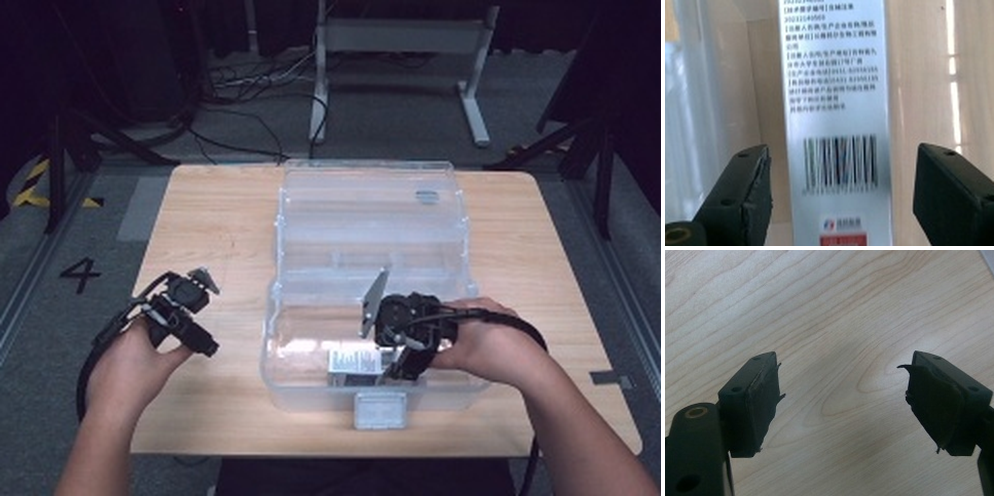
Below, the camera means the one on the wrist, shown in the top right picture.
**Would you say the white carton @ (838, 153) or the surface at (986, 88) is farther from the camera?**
the surface at (986, 88)

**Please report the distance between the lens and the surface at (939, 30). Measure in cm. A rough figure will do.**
around 21 centimetres

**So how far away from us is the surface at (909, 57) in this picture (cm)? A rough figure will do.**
around 21 centimetres

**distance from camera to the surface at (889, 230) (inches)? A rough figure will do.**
around 5 inches

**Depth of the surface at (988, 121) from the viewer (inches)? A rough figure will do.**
around 8 inches

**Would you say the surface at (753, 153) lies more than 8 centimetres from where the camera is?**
yep

